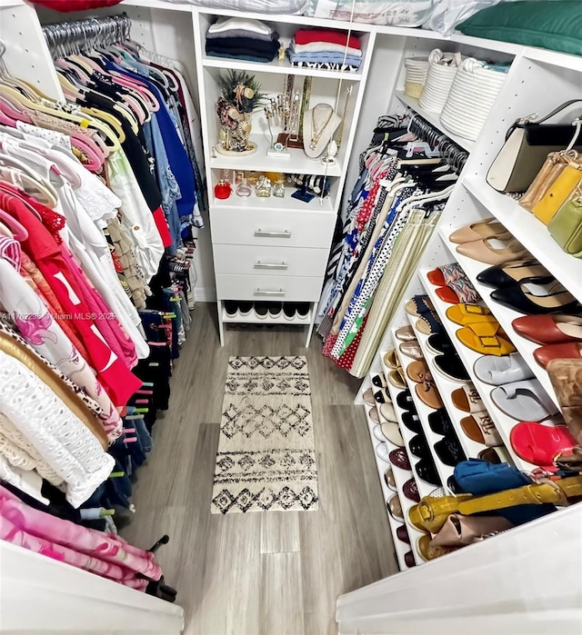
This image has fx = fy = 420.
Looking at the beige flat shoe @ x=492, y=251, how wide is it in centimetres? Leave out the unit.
7.8
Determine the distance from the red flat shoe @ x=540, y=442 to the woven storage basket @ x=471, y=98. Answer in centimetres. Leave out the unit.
95.2
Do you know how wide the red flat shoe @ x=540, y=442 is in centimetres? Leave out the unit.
9.4
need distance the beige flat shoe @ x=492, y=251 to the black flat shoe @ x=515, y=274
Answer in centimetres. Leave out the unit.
11.7
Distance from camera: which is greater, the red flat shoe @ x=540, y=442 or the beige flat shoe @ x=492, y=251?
beige flat shoe
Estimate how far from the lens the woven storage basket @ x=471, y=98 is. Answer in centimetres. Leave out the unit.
122.1
